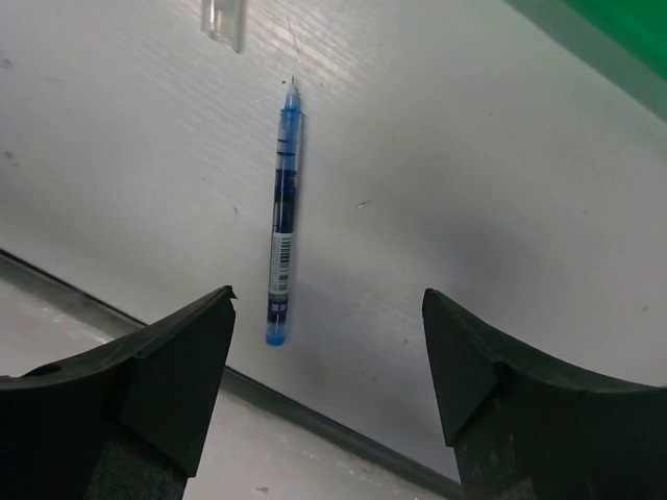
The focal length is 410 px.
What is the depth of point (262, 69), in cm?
17.0
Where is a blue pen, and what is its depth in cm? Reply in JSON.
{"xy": [290, 125], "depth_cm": 17.1}
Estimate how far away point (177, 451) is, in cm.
10.2
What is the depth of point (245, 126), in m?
0.177
